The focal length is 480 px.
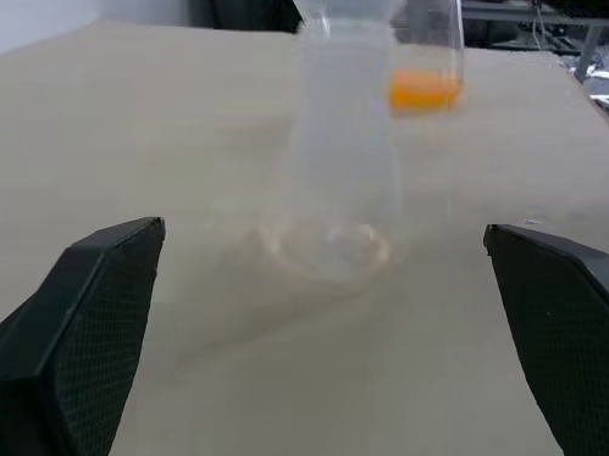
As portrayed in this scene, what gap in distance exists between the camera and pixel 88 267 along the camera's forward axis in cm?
7.0

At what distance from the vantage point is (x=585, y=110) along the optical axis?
0.546 m

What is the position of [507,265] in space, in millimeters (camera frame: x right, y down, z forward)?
(40, 7, 97)

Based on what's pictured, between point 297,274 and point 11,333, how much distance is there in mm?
220

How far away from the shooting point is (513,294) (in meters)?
0.094

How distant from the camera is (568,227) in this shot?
337mm

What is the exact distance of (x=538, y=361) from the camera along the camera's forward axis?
0.083 metres

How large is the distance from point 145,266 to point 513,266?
0.070m

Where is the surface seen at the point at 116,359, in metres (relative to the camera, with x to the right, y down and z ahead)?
(-0.029, 0.020, 0.074)

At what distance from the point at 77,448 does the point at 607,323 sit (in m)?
0.073

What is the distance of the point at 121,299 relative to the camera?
0.076 metres

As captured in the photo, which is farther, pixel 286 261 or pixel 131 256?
pixel 286 261

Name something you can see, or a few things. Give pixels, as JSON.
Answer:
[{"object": "small clear cup", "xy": [436, 29]}]

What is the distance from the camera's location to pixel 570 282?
7.5cm

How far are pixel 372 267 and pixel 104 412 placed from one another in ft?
0.734

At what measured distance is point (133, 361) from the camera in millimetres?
82

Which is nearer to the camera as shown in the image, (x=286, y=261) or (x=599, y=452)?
(x=599, y=452)
